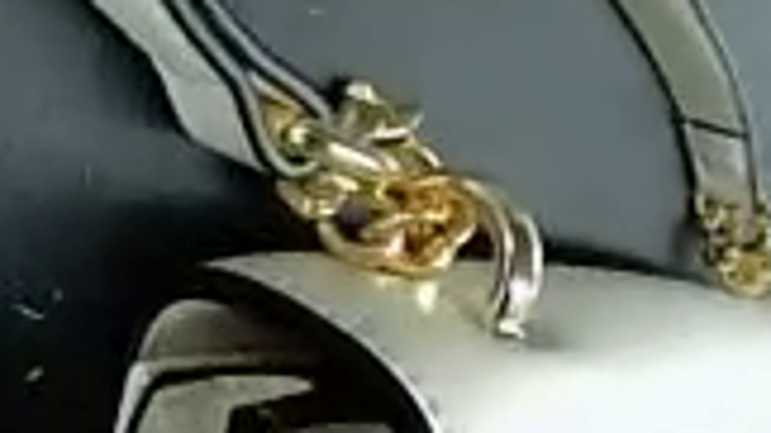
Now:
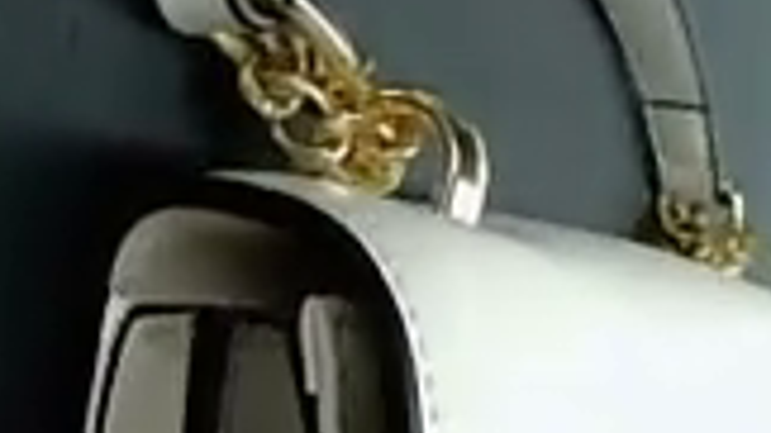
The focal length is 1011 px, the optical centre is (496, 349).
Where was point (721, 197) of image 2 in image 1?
[757, 205]
